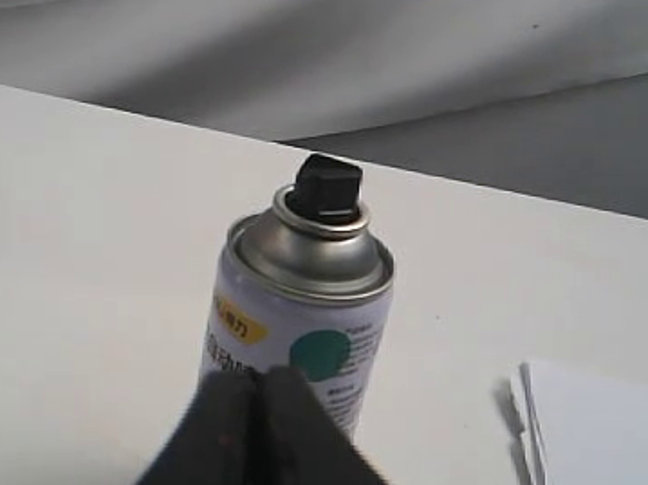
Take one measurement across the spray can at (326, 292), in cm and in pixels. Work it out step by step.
True size ≈ 5.7 cm
Edge pixels: (219, 262), (389, 310)
Apparent size = sqrt((389 - 219)^2 + (310 - 262)^2) = 177 px
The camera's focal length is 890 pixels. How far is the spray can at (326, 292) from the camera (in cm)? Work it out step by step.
Depth = focal length * true size / apparent size = 890 * 5.7 / 177 = 28.7 cm
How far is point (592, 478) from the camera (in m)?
0.413
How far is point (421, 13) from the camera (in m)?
0.927
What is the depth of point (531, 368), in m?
0.477
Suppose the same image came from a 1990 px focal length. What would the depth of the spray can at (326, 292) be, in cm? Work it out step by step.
Depth = focal length * true size / apparent size = 1990 * 5.7 / 177 = 64.1 cm
